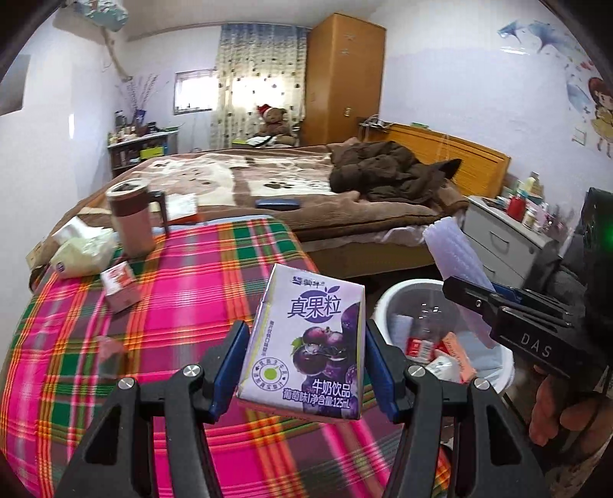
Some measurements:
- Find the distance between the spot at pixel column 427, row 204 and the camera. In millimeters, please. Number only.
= 869
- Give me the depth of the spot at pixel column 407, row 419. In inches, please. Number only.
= 2.3
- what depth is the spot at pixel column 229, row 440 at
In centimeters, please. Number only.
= 15.8
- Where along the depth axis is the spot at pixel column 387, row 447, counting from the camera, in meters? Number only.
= 0.157
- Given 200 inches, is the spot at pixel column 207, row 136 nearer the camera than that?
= yes
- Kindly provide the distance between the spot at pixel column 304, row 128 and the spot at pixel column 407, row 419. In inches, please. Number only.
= 105.9
